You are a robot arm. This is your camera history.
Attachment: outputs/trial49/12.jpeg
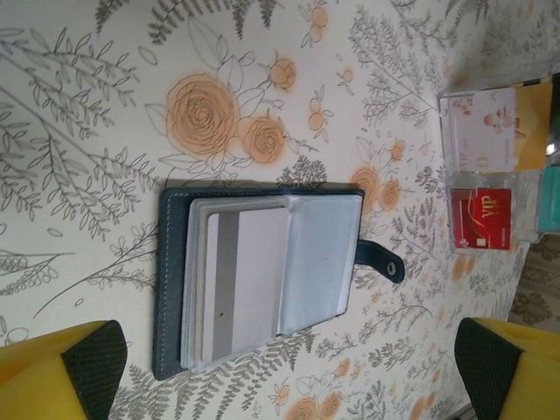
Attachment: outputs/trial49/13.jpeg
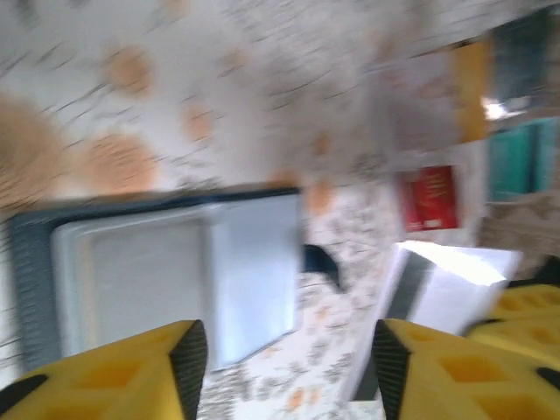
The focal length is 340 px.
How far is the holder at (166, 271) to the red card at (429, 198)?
Around 27.9 cm
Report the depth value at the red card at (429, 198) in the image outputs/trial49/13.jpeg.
Around 34.3 cm
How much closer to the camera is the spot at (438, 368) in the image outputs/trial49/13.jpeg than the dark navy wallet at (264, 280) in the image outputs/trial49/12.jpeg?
14.0 cm
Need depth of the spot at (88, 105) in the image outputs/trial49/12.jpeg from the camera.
Around 13.6 cm
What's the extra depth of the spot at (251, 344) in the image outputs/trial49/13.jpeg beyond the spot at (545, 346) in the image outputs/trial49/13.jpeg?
Around 7.1 cm
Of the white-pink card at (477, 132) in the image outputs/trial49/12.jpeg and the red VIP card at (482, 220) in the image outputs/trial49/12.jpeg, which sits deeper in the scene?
The red VIP card
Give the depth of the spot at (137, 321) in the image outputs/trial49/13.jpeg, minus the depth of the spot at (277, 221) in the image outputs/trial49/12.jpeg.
-5.7 cm
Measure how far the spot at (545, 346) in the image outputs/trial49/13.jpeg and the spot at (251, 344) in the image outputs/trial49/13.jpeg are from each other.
Around 14.5 cm
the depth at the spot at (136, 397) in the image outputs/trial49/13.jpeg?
Around 5.6 cm
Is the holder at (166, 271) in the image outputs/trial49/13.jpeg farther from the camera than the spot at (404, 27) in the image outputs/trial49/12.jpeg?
No
